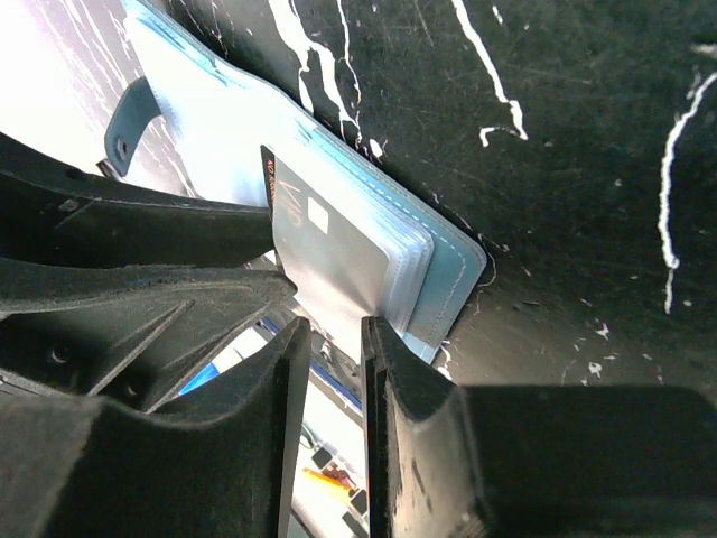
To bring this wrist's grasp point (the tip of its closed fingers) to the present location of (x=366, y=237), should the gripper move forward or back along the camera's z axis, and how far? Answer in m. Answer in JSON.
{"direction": "back", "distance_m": 0.028}

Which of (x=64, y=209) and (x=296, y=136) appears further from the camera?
(x=64, y=209)

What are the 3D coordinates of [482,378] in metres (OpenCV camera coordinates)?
(0.040, 0.034, 0.142)

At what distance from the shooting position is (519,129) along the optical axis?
0.08 meters

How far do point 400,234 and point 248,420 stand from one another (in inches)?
2.60

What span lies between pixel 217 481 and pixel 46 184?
0.14 metres

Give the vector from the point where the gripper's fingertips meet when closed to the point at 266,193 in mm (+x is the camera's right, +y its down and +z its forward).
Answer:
(-25, -45, 5)

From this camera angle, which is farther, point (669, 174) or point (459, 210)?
point (459, 210)

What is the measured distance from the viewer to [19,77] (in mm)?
526

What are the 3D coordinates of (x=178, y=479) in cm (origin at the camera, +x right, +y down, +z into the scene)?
(-1.8, 2.1, 4.4)

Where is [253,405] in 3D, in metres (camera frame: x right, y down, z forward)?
(-0.017, 0.022, 0.072)

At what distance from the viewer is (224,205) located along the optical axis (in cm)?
17.1

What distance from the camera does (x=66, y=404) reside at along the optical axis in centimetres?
3.3

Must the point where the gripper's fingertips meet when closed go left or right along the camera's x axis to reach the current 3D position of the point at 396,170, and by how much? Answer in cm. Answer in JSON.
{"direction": "right", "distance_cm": 1.7}

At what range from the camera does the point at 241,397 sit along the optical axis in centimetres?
7.7

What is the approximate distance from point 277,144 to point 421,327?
7.2 cm

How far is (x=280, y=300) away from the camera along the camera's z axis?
0.530 ft

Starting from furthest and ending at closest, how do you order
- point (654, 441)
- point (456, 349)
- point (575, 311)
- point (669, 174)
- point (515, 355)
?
point (456, 349)
point (515, 355)
point (575, 311)
point (669, 174)
point (654, 441)

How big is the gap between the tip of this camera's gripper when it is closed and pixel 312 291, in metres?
0.03

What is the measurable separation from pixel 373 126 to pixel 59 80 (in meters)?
0.50

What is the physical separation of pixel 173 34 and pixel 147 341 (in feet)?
0.34

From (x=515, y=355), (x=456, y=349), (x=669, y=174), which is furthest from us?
(x=456, y=349)

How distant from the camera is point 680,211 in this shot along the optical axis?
6.3 centimetres

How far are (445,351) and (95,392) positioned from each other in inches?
4.75

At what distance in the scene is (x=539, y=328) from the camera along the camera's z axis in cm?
10.5

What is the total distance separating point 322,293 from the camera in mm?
172

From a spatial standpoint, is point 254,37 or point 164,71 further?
point 164,71
